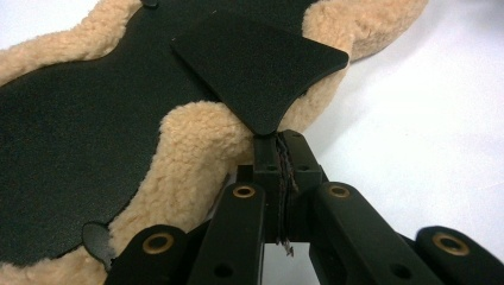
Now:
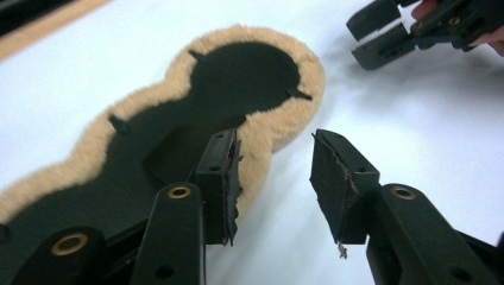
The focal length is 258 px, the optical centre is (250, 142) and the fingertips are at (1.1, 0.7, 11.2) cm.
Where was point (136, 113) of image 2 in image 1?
out of view
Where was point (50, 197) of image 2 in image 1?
[49, 68]
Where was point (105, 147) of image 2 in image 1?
[124, 20]
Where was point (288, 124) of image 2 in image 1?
[381, 17]
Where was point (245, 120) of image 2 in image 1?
[318, 3]
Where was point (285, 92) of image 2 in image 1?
out of view
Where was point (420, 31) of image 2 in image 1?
out of view
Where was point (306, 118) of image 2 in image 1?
[408, 13]
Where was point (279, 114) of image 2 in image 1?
[371, 2]
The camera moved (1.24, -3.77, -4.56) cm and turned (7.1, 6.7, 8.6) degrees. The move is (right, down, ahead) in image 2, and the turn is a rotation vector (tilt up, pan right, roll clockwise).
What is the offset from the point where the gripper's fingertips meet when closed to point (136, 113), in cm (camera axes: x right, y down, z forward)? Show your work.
Same point in image 1: out of view, so can't triangulate
Depth ≈ 18.8 cm
Right of the camera = (x - centre x) · depth / focal length = (136 - 250) · 18.8 / 258 = -8.3 cm
Down from the camera = (y - centre y) · depth / focal length = (113 - 142) · 18.8 / 258 = -2.1 cm
Offset = (right, down, depth) - fingertips = (-8.3, -2.1, 18.8) - (1.1, 0.7, 11.2) = (-9.4, -2.8, 7.6) cm
Would closing now pinch that exact spot? no
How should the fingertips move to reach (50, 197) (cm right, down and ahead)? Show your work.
Same point in image 1: (49, 68)
Lens distortion: small
Corrected for the turn = (49, 68) rotated by (-7.1, -6.7, -8.6) degrees = (-7, 131)
Shift in y = 131 - 197 = -66 px
Pixels from centre = 131 - 142 = -11 px
Depth = (focal length · move down - pixels from centre · move ahead) / shift = (258 · (-3.77) - (-11) · (-4.56)) / (-66) = (-972.66 - 50.16) / (-66) = -1022.82 / (-66) = 15.5 cm
Right of the camera ≈ -12.2 cm
Down from the camera ≈ 3.4 cm
Offset = (right, down, depth) - fingertips = (-12.2, 3.4, 15.5) - (1.1, 0.7, 11.2) = (-13.3, 2.7, 4.3) cm
Would closing now pinch that exact spot? no
